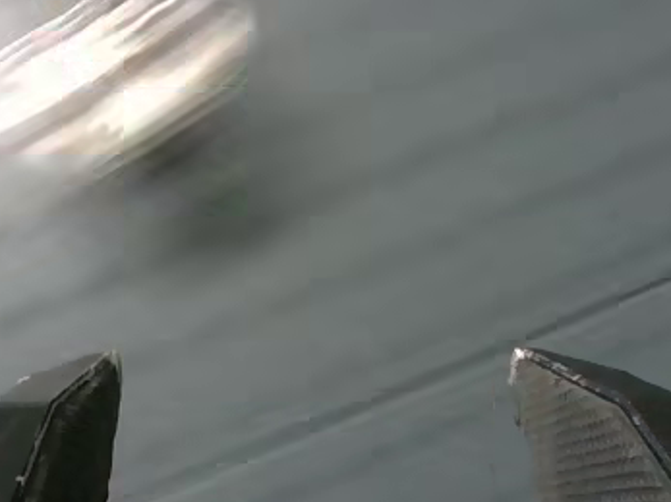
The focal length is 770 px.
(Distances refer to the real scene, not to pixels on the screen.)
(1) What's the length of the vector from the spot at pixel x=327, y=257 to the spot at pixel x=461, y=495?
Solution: roughly 3.2 inches
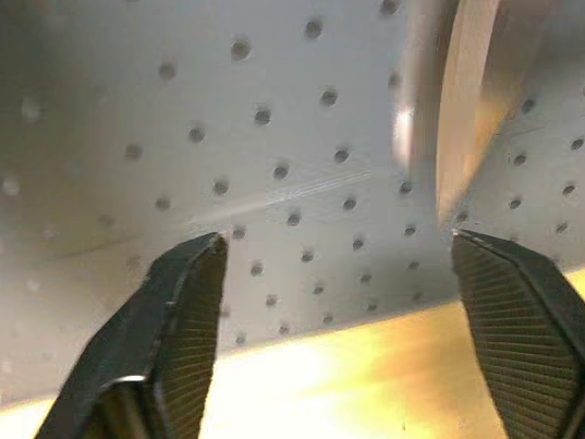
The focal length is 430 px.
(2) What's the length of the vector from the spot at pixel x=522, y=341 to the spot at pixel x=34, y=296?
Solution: roughly 7.1 inches
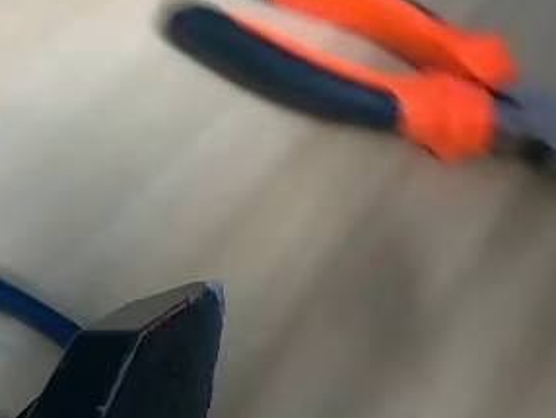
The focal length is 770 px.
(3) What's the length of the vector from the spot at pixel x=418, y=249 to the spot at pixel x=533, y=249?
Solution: roughly 1.3 inches
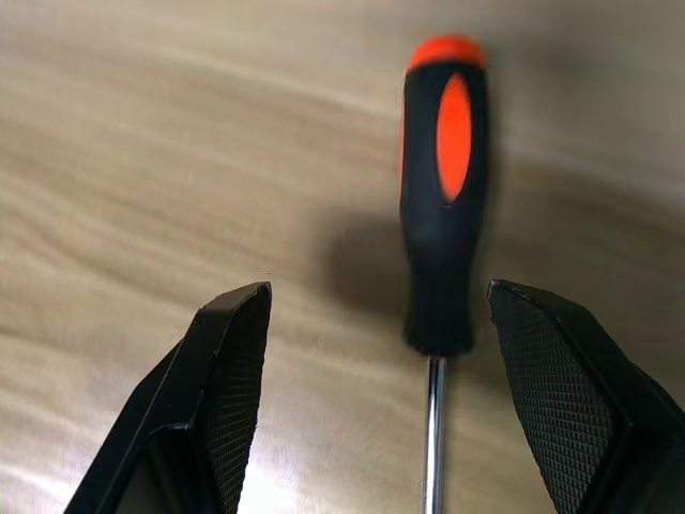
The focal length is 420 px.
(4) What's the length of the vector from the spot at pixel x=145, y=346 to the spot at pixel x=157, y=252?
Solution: roughly 1.3 inches
